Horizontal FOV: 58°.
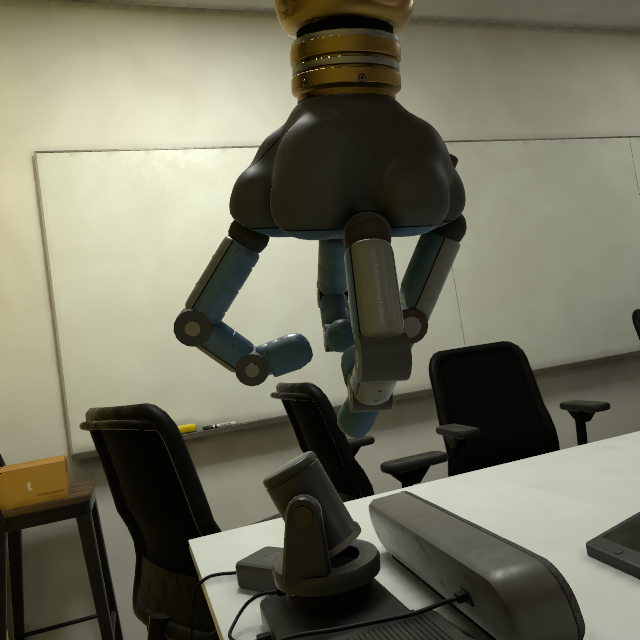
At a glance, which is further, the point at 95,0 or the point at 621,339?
the point at 621,339

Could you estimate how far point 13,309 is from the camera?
2200 millimetres

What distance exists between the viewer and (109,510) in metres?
2.233

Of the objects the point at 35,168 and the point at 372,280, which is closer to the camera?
the point at 372,280

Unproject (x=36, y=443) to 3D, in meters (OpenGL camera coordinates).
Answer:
(-1.075, -0.469, -2.178)

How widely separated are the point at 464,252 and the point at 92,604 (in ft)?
7.266

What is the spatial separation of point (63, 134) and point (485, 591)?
2.338 metres

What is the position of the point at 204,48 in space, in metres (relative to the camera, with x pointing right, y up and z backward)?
(-0.511, 1.202, -2.542)

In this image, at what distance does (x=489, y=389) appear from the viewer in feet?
7.967

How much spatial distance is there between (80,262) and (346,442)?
4.254ft

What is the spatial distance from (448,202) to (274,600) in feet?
2.236

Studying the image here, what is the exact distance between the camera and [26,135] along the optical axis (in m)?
2.278

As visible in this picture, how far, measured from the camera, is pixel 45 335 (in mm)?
2226

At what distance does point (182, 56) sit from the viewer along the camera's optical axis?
98.71 inches

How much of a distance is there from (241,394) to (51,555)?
924 mm

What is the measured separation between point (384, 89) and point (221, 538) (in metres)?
1.109

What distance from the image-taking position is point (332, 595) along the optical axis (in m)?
0.714

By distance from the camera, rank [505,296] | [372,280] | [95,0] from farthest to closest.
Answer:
[505,296] > [95,0] > [372,280]

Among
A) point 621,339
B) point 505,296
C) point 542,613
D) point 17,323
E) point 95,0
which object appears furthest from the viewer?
point 621,339

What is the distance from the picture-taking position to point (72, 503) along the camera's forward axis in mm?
1850

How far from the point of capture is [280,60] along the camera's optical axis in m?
2.649

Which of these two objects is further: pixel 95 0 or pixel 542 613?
pixel 95 0

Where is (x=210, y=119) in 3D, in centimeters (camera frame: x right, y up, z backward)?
(-48.0, 87.9, -251.8)
